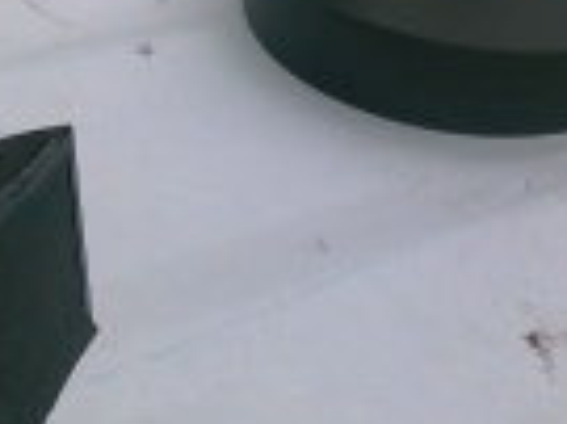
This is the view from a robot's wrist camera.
distance from camera to pixel 283,140: 0.27 m.
foreground pick, pixel 233,94 vs pixel 161,216: Pixel 161,216.
true distance pixel 333,123 to pixel 233,94: 0.03 m.
distance between pixel 224,23 and pixel 556,149: 0.12 m.
